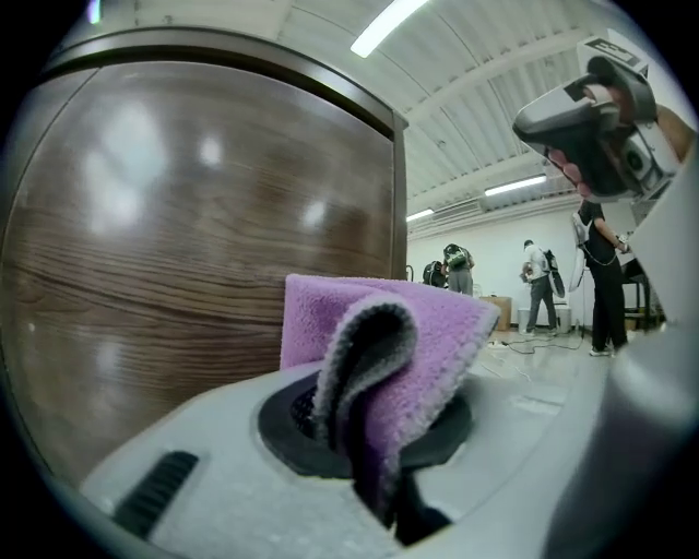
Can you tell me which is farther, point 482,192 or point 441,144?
point 482,192

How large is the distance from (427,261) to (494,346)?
3616 mm

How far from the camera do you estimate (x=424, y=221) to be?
4584 millimetres

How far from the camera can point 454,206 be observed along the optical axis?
141.32 inches

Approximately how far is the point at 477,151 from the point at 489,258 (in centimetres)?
248.8

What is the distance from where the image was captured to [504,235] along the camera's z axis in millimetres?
3116

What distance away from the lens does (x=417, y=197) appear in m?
3.619

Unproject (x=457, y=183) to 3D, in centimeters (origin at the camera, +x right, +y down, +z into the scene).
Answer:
(210.1, -184.4, 282.4)

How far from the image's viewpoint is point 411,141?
2154 mm

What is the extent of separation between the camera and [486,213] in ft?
10.752

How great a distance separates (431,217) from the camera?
4.347 metres

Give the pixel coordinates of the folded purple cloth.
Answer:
(406, 334)

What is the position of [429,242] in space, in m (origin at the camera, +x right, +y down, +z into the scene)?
(2.340, -0.963, 4.833)

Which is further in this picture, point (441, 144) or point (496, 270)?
point (496, 270)

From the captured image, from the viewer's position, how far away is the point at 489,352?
130.0cm

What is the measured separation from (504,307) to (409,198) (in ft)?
10.521

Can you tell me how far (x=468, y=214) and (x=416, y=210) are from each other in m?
1.341
